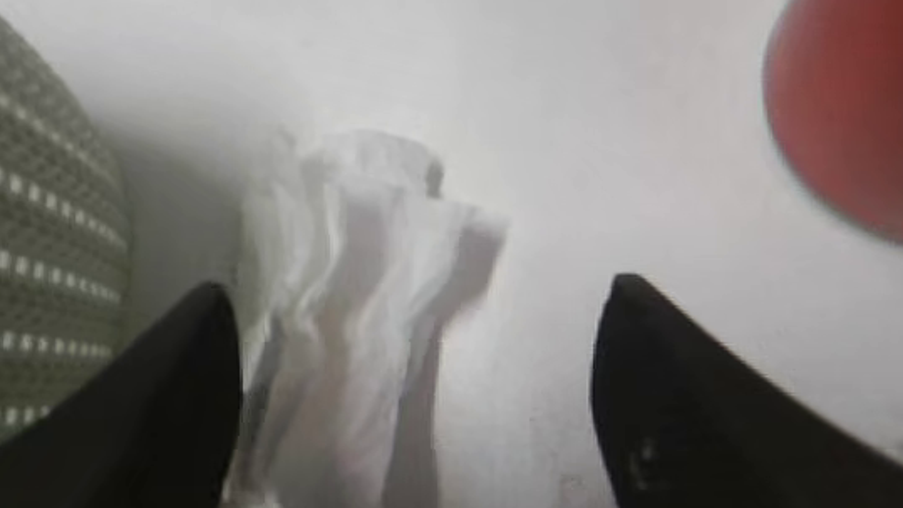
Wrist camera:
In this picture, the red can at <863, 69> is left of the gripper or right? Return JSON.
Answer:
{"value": "right"}
